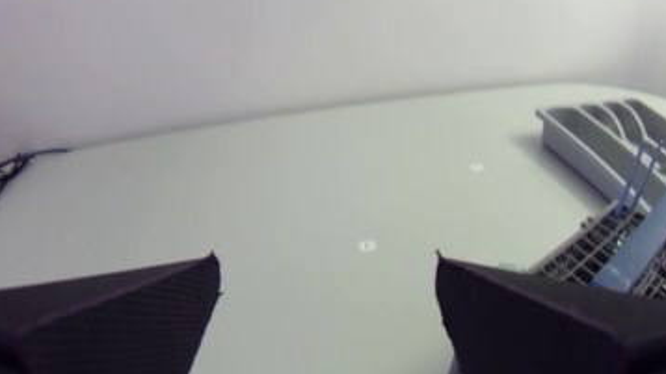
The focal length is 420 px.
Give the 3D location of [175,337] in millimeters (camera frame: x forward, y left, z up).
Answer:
(83, 34, -33)

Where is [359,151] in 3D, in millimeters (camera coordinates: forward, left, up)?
(652, -42, 55)

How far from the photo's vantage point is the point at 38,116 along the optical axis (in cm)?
64.9

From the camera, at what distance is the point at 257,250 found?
481 millimetres

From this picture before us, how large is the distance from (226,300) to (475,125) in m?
0.516

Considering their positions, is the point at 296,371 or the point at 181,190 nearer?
the point at 296,371

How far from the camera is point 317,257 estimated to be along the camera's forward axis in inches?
18.42

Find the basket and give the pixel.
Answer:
(646, 235)

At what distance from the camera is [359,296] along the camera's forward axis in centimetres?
41.8

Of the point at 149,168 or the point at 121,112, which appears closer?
the point at 149,168

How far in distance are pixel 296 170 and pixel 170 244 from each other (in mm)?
218

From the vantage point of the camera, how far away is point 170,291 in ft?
0.270

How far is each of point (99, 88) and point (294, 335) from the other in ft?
1.858

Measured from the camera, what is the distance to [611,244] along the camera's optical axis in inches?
11.15

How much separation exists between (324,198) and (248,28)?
334mm

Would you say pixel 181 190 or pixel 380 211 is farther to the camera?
pixel 181 190

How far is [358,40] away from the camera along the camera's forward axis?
733 millimetres

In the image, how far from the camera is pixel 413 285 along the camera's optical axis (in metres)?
0.426
